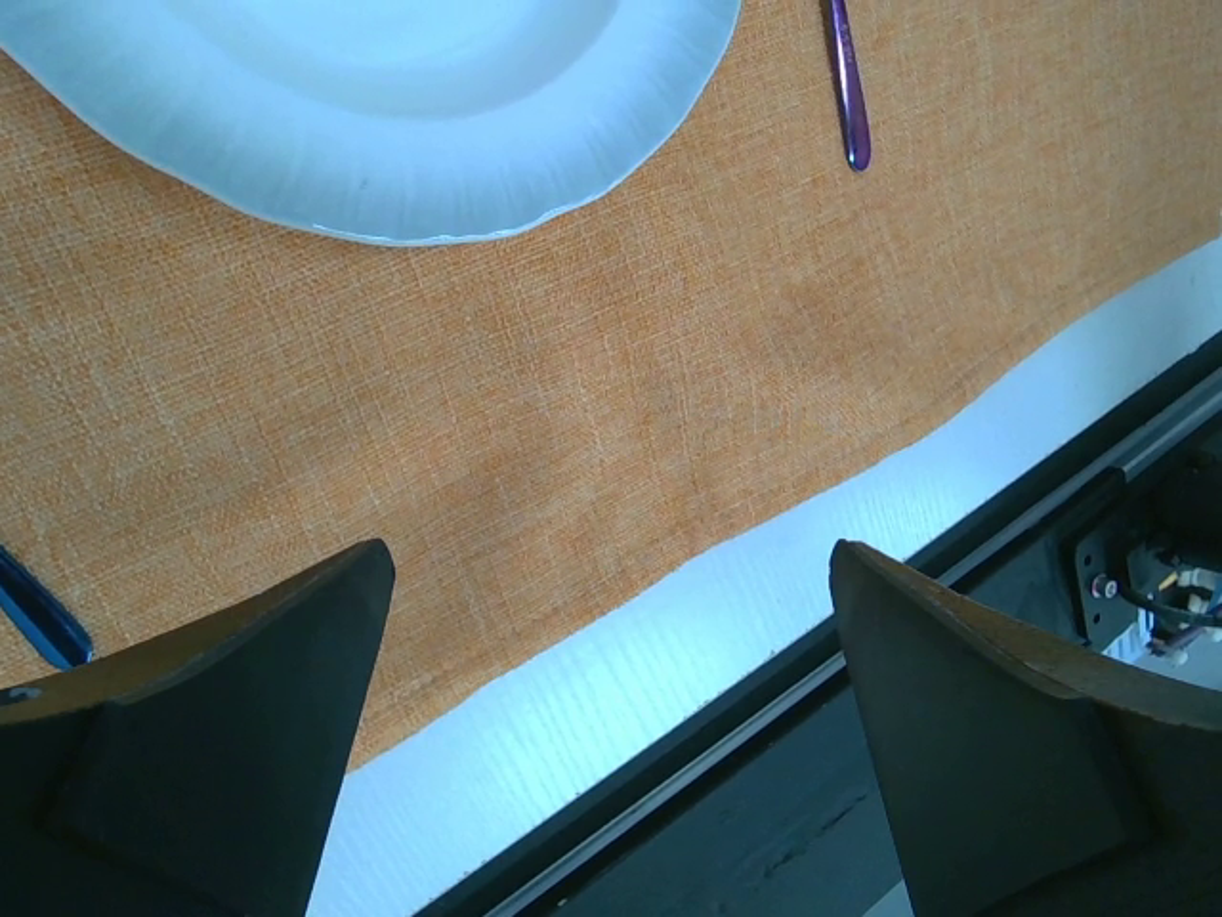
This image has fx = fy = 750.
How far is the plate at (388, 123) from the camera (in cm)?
17.9
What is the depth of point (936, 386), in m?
0.309
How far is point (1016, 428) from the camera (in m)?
0.368
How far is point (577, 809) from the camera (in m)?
0.297
